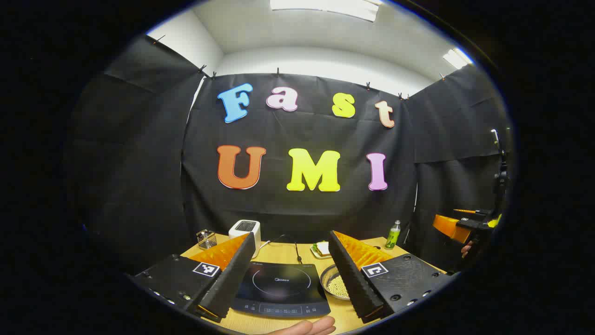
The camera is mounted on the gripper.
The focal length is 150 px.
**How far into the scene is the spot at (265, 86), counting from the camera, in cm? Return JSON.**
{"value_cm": 95.2}

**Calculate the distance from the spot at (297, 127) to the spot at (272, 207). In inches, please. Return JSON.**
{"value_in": 23.5}

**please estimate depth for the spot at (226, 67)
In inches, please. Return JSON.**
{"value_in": 44.7}

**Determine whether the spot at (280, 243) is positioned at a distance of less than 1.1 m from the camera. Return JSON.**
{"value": true}

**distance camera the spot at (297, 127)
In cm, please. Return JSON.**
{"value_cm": 93.2}

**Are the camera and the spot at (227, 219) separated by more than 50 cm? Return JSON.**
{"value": true}

